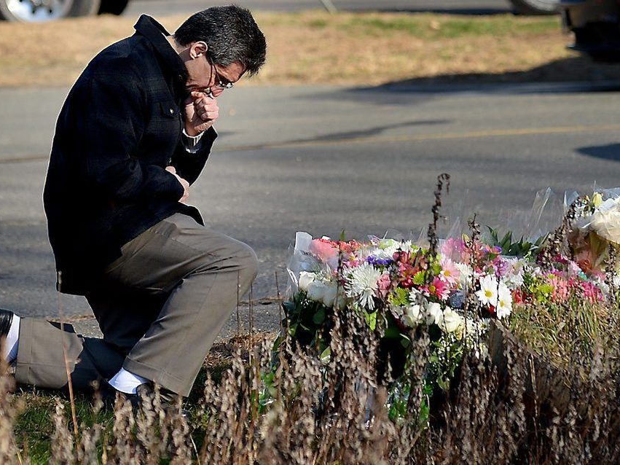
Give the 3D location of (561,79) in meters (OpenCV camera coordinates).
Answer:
(2.99, -1.82, 25.90)

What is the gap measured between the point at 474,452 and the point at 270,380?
1.27 m

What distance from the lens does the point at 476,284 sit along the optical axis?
6.47 metres

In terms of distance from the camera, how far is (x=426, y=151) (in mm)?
17471

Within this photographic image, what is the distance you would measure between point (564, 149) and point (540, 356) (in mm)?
11041

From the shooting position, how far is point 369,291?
21.4ft

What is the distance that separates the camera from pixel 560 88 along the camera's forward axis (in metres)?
24.4

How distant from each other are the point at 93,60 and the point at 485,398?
2.19m

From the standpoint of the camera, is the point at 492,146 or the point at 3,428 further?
the point at 492,146

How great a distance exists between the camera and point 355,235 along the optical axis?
12.3 meters

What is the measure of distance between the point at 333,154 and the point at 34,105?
812cm

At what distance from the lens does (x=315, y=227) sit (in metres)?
13.0

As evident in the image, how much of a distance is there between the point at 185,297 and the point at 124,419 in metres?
1.63

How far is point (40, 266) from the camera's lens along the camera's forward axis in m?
12.0

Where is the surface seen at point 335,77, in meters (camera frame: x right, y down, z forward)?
(0.33, -2.00, 28.02)

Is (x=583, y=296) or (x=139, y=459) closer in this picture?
(x=139, y=459)

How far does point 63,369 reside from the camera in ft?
25.4

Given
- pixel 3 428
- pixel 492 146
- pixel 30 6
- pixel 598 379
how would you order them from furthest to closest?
pixel 30 6 > pixel 492 146 > pixel 598 379 > pixel 3 428

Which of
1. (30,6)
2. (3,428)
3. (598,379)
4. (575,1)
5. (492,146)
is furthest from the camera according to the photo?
(30,6)

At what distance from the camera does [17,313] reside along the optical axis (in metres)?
10.2

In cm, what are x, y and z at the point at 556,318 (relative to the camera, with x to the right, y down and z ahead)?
(73, 26, 645)

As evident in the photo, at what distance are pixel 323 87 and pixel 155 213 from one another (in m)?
19.7

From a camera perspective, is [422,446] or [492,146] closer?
[422,446]
